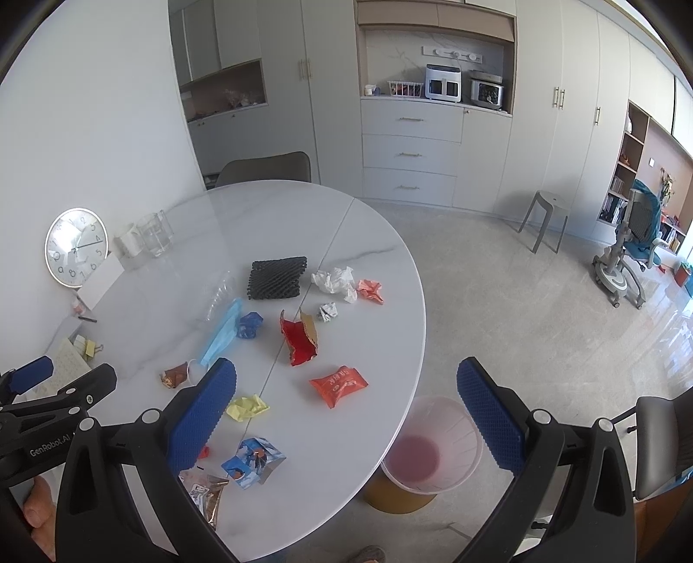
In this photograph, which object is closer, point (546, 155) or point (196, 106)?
point (546, 155)

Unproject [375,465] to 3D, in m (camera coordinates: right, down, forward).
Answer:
(0.042, 0.252, 0.312)

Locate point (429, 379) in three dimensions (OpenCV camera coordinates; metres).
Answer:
(0.395, 0.441, 1.158)

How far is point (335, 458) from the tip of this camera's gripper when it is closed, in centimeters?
28.5

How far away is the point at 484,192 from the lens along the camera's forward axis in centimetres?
196.0

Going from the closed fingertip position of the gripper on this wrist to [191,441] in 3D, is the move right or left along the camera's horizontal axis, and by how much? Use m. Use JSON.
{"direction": "left", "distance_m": 0.053}

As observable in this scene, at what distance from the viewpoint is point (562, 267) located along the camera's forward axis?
1.615 m

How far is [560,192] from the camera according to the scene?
1.674 metres

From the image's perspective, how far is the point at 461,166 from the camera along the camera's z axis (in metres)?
1.871

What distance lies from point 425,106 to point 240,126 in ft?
5.356

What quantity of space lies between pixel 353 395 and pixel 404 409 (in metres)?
0.083

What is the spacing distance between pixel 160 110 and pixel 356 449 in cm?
130.9

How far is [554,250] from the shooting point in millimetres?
1757

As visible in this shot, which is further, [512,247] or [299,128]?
[299,128]

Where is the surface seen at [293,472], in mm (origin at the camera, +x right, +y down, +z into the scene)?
(-74, 266, 308)

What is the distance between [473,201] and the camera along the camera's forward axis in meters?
2.056

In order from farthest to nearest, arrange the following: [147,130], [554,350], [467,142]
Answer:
1. [467,142]
2. [554,350]
3. [147,130]

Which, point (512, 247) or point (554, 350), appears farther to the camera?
point (512, 247)

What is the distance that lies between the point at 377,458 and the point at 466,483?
859 millimetres

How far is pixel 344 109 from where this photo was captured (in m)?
1.772

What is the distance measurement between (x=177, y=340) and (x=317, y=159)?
207.4cm

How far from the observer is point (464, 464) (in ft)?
1.623

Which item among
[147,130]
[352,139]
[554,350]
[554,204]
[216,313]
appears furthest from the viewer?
[352,139]

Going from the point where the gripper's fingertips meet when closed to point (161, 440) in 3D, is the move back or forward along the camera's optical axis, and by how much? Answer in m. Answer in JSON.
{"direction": "back", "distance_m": 0.073}

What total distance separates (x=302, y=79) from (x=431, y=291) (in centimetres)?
186.8

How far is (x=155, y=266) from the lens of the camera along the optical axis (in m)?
0.671

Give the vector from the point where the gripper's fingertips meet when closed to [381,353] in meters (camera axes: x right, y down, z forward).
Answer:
(0.060, 0.079, 0.313)
